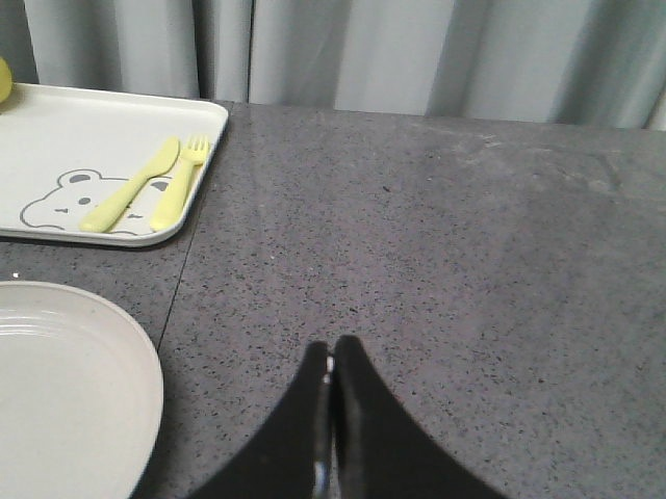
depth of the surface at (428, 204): 19.1 inches
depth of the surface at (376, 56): 25.1 inches
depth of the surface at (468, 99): 27.1 inches
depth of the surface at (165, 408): 11.3 inches
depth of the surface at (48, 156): 19.0 inches
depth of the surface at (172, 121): 22.3 inches
